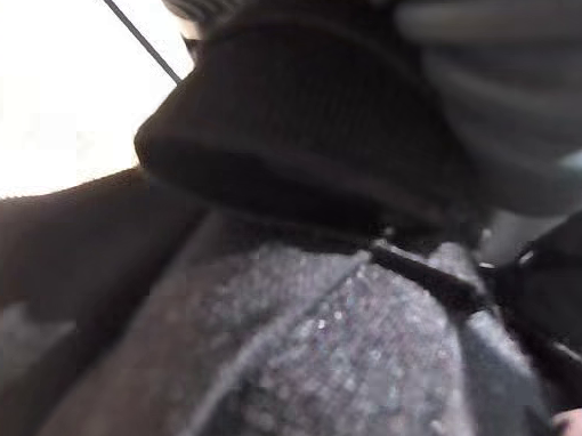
(1) Say how far point (x=300, y=101) is from point (x=486, y=144). Report lengths in cm.
Solution: 3 cm
(2) At what distance from the camera does point (x=402, y=412) appear in cm?
Solution: 6 cm
(3) Could you estimate how far point (x=488, y=35) is from the camera in cm?
Solution: 5 cm
(4) Based on this photo, what's the distance between point (x=190, y=96) and point (x=402, y=412) in cm?
Solution: 7 cm
